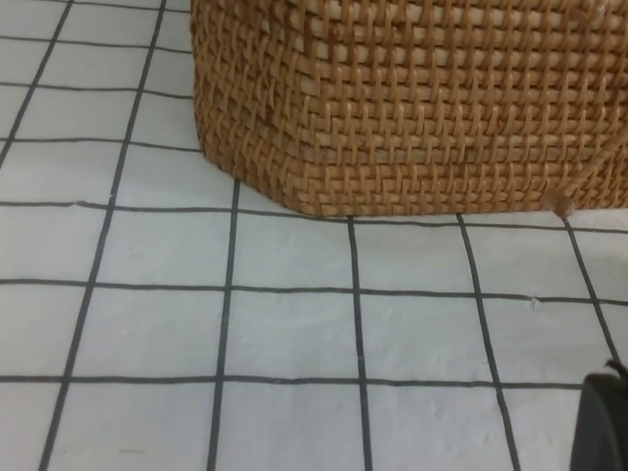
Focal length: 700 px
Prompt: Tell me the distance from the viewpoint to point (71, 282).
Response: approx. 25.2 centimetres

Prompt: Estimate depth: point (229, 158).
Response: approx. 29.3 centimetres

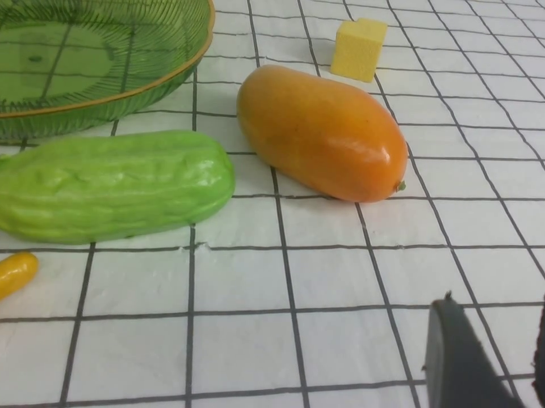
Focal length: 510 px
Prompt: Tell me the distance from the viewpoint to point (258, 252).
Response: approx. 27.2 centimetres

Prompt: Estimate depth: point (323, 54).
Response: approx. 42.8 centimetres

